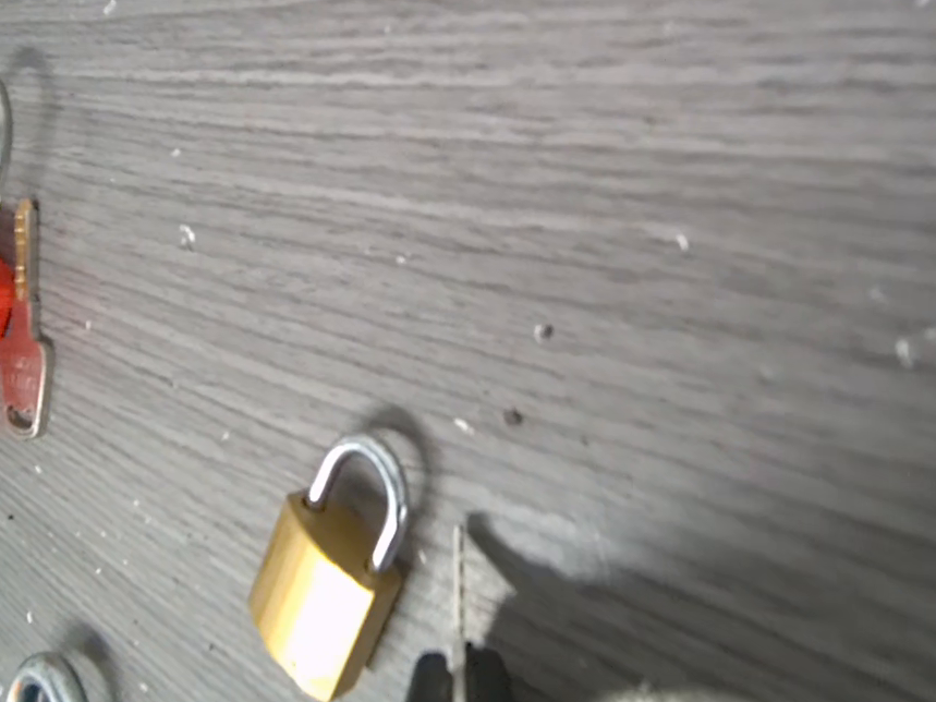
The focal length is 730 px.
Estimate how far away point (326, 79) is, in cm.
11.7
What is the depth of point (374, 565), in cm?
10.4
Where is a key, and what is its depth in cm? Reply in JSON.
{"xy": [22, 355], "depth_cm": 17.3}
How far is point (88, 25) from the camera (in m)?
0.160
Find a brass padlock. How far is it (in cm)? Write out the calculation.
Location: (327, 582)
Opposite edges: (291, 676), (381, 443)
Apparent size = √((381 − 291)² + (676 − 443)²) = 250 px
Real size ≈ 3.5 cm
Depth = focal length × real size ÷ apparent size = 730 × 3.5 ÷ 250 = 10.2 cm
